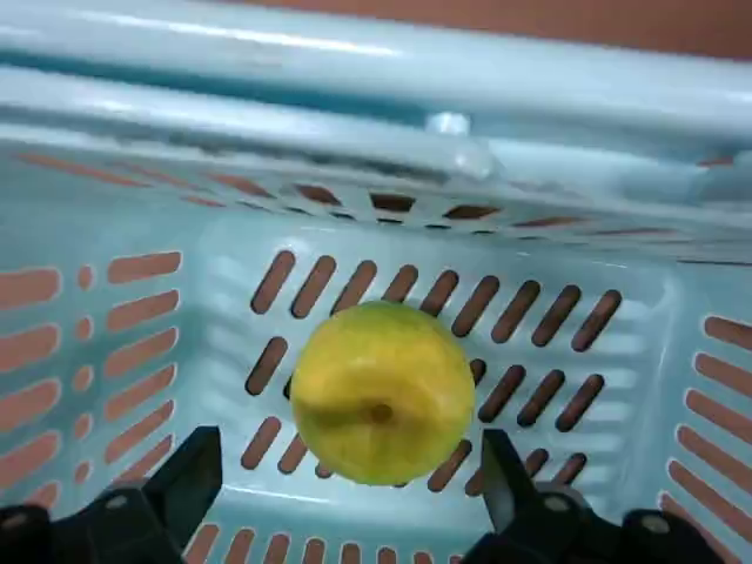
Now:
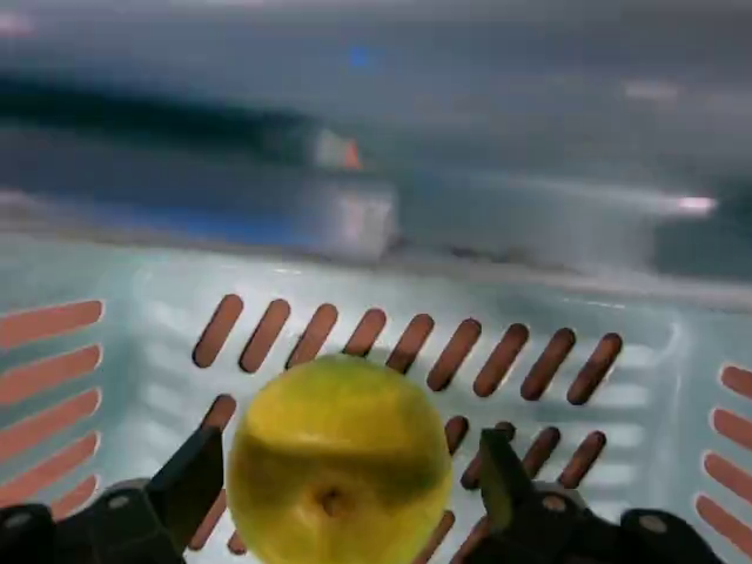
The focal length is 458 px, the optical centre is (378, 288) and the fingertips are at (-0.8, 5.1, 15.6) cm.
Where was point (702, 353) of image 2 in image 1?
[688, 307]
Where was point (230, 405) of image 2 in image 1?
[283, 346]
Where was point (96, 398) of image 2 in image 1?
[175, 335]
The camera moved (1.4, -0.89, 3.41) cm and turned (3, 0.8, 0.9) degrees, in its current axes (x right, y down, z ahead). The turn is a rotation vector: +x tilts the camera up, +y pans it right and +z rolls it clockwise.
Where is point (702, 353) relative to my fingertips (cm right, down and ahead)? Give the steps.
Match in image 1: (688, 307)
Lens distortion: small
Without the rotation = (688, 307) rotated by (-3, -0.8, -0.9) degrees = (680, 326)
Parallax in y = 326 - 353 = -27 px
Pixels from centre = 326 - 288 = 38 px
Depth = (focal length * move down - pixels from centre * move ahead) / parallax = (458 * (-0.89) - 38 * 3.41) / (-27) = (-407.62 - 129.58) / (-27) = -537.2 / (-27) = 19.9 cm
Right of the camera: about 14.3 cm
Down from the camera: about 2.8 cm
From the fingertips = (right, down, depth) - fingertips = (14.3, 2.8, 19.9) - (-0.8, 5.1, 15.6) = (15.1, -2.3, 4.3) cm
Would the fingertips close on that exact spot? no
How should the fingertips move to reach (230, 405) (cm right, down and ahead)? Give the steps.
Match in image 1: (283, 346)
Lens distortion: small
Without the rotation = (283, 346) rotated by (-3, -0.8, -0.9) degrees = (277, 372)
Parallax in x = 277 - 230 = 47 px
Pixels from centre = 277 - 378 = -101 px
Depth = (focal length * move right - pixels from centre * move ahead) / parallax = (458 * 1.4 - (-101) * 3.41) / 47 = (641.2 - (-344.41)) / 47 = 985.61 / 47 = 21.0 cm
Right of the camera = (x - centre x) * depth / focal length = (230 - 378) * 21.0 / 458 = -6.8 cm
Down from the camera = (y - centre y) * depth / focal length = (405 - 288) * 21.0 / 458 = 5.4 cm
From the fingertips = (right, down, depth) - fingertips = (-6.8, 5.4, 21.0) - (-0.8, 5.1, 15.6) = (-6.0, 0.3, 5.4) cm
Would the fingertips close on that exact spot? no
